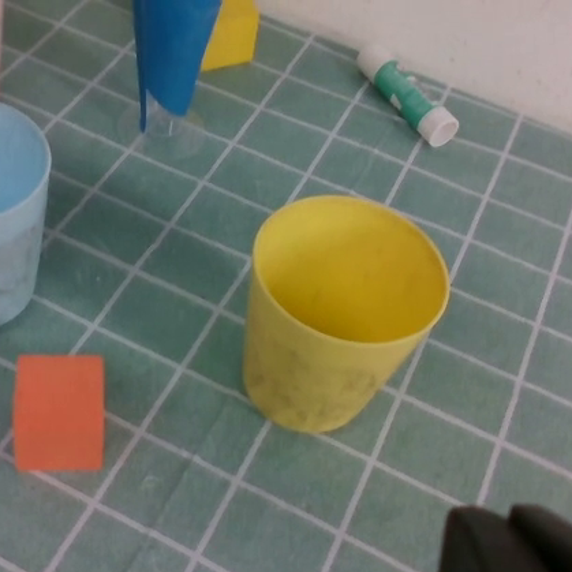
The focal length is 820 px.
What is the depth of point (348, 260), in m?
0.370
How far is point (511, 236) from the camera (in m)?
0.481
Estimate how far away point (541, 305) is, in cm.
45.0
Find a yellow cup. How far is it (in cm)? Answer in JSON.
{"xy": [350, 283], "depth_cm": 37.8}
